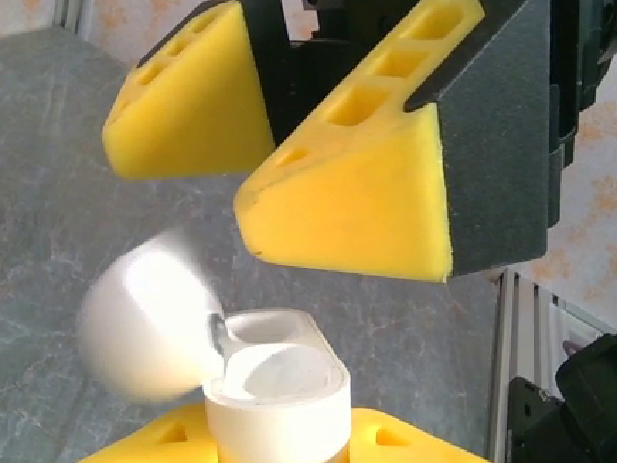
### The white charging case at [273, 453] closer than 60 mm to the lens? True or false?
False.

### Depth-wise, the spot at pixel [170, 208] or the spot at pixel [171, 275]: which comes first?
spot at pixel [171, 275]

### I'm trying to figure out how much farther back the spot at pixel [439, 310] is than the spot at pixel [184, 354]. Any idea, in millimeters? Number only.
564

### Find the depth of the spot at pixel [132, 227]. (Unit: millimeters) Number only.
525

